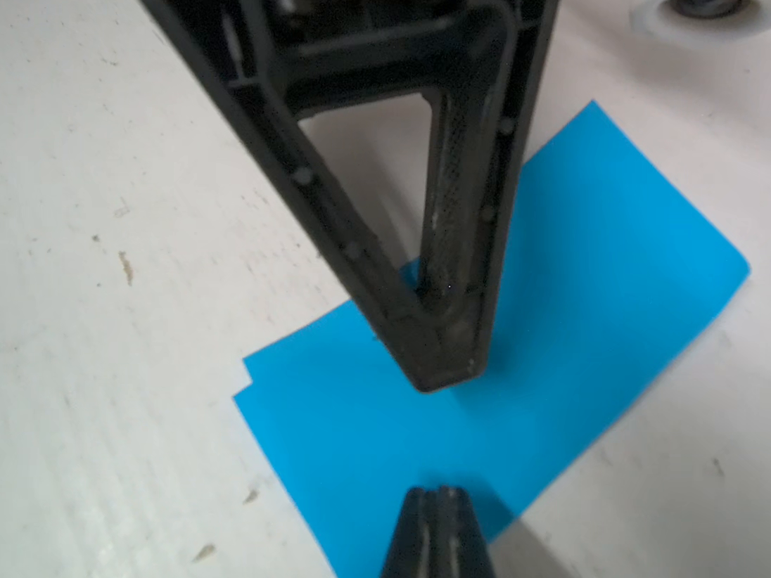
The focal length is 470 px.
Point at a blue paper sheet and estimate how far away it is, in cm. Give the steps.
Location: (621, 273)
Opposite edges: (296, 503), (693, 209)
Size in pixels = sqrt((693 - 296)**2 + (503 - 209)**2) = 494 px
Real size ~ 12.9 cm
Depth = focal length * real size / size in pixels = 470 * 12.9 / 494 = 12.3 cm
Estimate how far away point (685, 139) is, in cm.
15.5
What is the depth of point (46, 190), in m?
0.137
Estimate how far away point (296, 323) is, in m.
0.120
